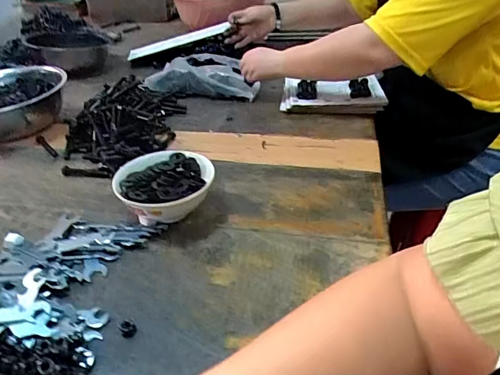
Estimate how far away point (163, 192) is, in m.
0.58
